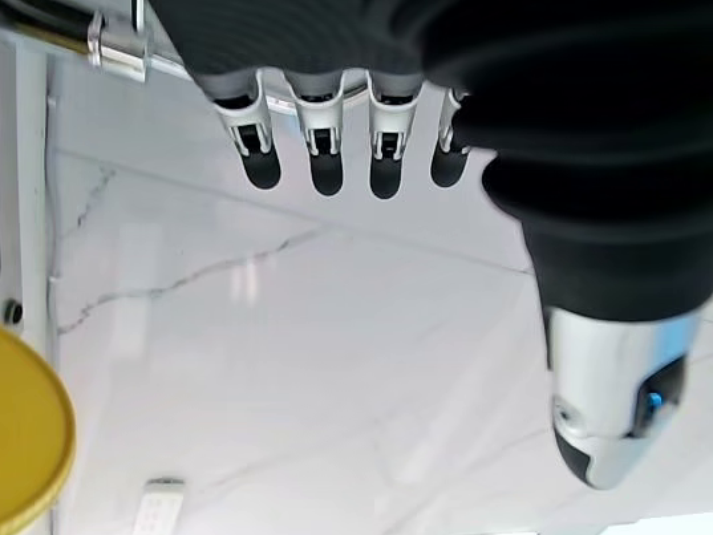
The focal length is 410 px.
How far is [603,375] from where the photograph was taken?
0.091 metres

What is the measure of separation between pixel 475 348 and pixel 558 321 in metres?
0.665

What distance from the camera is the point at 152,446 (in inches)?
25.15

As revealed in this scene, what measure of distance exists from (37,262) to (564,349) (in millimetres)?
566

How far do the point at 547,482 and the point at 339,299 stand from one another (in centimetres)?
85.1

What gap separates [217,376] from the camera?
2.003ft

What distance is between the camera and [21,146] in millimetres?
442

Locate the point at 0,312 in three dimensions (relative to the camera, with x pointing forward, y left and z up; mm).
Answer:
(462, 376, -50)

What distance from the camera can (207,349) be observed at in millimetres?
589

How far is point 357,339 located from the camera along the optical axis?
640mm

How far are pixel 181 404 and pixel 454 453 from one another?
56.5cm

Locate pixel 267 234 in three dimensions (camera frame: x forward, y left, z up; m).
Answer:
(0.538, 0.111, 0.040)

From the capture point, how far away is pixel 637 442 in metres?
0.112

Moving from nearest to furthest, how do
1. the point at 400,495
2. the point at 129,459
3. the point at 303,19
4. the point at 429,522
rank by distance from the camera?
the point at 303,19 → the point at 129,459 → the point at 400,495 → the point at 429,522

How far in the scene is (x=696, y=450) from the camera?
1.163m

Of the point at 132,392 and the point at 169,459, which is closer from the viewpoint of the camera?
the point at 132,392

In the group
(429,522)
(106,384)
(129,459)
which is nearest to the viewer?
(106,384)

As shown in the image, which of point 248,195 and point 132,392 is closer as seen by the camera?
point 248,195

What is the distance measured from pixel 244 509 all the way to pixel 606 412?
32.74 inches

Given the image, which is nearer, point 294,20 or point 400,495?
point 294,20

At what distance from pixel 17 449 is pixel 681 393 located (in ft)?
1.164

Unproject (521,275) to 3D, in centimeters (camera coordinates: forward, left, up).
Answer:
(66.4, -27.0, -1.3)

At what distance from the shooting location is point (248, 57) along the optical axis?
0.085m
